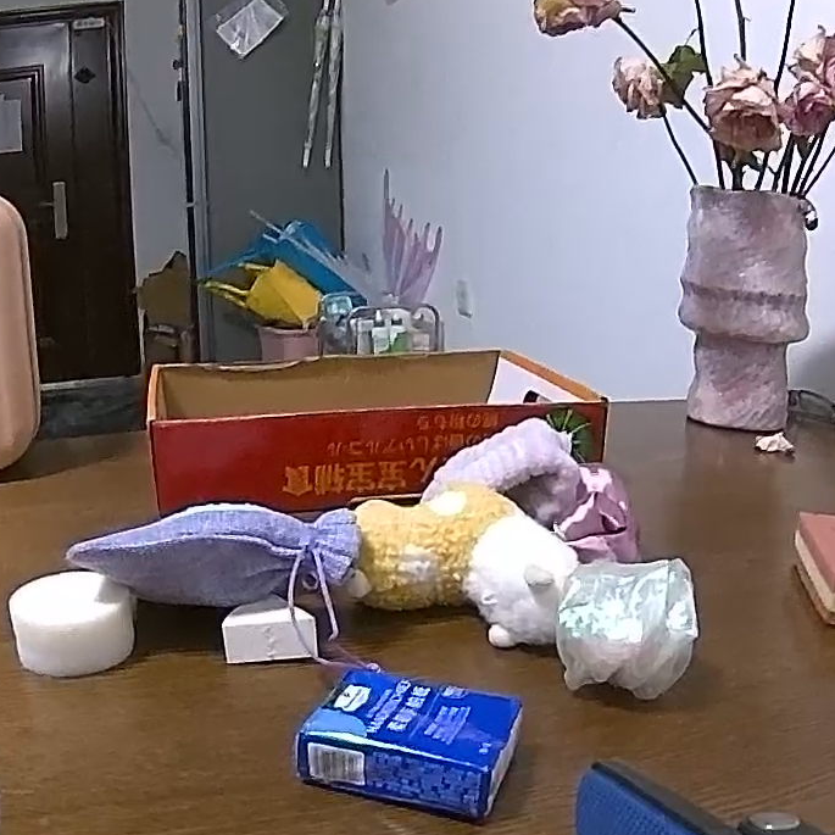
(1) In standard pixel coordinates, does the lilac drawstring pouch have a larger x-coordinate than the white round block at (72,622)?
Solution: yes
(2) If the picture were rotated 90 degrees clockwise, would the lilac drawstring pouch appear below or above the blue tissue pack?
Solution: above
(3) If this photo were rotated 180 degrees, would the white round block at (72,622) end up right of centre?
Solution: yes
